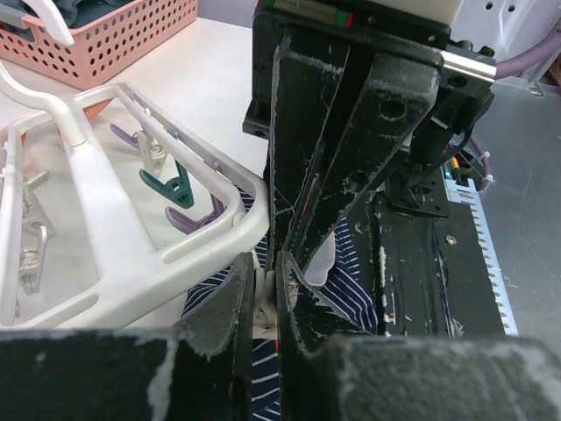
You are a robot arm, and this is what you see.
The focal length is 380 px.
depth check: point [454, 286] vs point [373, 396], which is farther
point [454, 286]
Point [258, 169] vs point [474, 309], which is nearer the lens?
point [474, 309]
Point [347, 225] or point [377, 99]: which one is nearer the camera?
point [377, 99]
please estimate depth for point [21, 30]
42.2 centimetres
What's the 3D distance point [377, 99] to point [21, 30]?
48.1 centimetres
